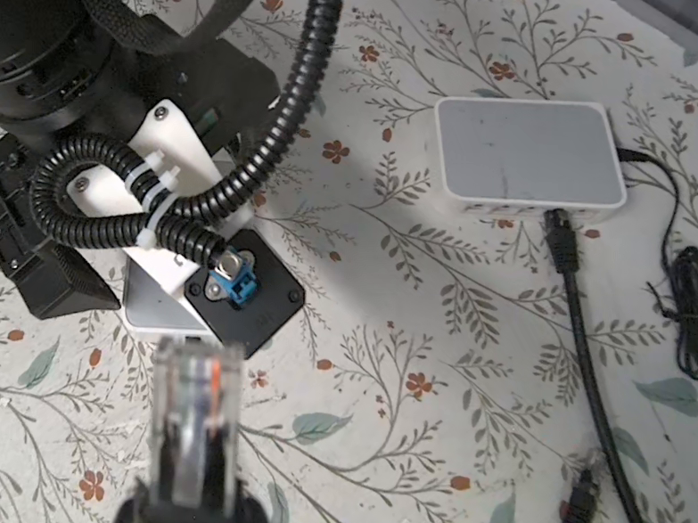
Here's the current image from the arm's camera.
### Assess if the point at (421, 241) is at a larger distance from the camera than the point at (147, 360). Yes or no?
yes

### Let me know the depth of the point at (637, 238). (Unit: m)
Close to 0.42 metres.

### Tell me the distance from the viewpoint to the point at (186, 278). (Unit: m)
About 0.21 metres.

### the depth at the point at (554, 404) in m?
0.37 metres from the camera.

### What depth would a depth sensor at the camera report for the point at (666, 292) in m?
Around 0.41 metres.

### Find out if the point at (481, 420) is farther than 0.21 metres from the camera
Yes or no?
yes

